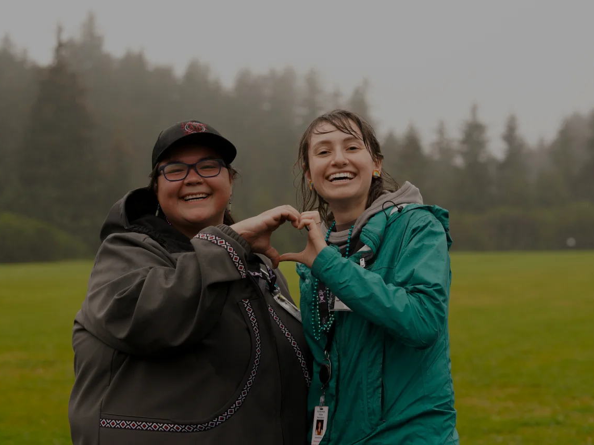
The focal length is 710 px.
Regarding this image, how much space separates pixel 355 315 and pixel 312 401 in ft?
1.58

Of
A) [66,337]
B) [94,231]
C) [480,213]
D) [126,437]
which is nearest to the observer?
[126,437]

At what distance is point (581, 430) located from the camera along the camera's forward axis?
308 inches

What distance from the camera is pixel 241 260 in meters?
2.67

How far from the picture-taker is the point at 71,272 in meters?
36.2

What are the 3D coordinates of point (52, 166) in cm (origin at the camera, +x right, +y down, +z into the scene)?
(-2348, -542, 6781)

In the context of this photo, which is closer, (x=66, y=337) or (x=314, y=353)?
(x=314, y=353)

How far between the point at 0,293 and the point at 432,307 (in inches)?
999

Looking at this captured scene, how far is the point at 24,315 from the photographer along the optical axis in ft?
63.8

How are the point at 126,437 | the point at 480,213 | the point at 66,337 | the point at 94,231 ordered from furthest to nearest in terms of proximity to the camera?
the point at 480,213
the point at 94,231
the point at 66,337
the point at 126,437

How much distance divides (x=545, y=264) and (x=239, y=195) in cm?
4493

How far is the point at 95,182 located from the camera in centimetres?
6783

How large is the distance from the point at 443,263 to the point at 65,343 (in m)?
13.5

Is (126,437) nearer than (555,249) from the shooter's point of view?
Yes

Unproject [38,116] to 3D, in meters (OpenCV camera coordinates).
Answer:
(-25.26, -10.36, 69.11)

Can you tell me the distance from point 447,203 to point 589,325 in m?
62.3

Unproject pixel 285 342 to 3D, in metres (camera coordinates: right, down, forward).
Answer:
(-0.05, 0.52, 3.04)

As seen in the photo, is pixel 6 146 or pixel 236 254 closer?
pixel 236 254

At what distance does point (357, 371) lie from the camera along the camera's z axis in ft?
9.00

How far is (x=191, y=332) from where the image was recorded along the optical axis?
2.55 meters

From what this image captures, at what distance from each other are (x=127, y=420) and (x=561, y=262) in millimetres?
40311

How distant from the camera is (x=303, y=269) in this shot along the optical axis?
126 inches

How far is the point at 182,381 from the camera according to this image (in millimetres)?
2691
